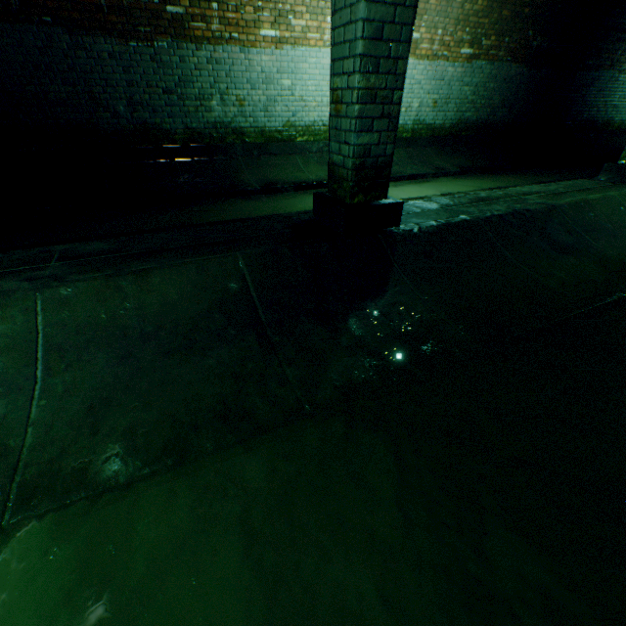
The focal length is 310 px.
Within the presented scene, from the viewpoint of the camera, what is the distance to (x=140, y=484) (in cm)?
136

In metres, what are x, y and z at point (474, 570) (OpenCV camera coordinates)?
(0.61, 0.97, 1.18)

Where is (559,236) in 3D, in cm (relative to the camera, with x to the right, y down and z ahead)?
(268, -83, 339)

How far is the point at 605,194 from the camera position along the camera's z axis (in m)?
4.16

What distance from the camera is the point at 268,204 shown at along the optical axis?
5.31 meters

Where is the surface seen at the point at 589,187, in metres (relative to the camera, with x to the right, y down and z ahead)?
(3.97, -1.81, 4.50)

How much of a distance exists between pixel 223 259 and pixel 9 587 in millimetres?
1881

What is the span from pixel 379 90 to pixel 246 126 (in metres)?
5.04

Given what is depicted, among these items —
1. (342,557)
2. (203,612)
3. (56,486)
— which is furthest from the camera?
(56,486)

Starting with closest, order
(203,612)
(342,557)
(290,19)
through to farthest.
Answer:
(203,612) < (342,557) < (290,19)

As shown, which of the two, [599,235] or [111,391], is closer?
[111,391]

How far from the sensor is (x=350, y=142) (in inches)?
98.9

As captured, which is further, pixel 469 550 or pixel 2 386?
pixel 2 386

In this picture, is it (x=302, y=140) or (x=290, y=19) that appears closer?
(x=290, y=19)

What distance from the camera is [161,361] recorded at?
6.01ft

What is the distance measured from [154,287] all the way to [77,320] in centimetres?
47

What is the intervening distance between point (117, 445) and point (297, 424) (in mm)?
843

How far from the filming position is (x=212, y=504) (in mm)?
1366

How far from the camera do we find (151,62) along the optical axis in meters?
5.38

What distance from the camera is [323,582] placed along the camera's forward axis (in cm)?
115

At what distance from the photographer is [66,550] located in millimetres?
1222

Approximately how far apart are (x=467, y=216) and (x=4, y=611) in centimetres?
401

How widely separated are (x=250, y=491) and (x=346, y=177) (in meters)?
2.41
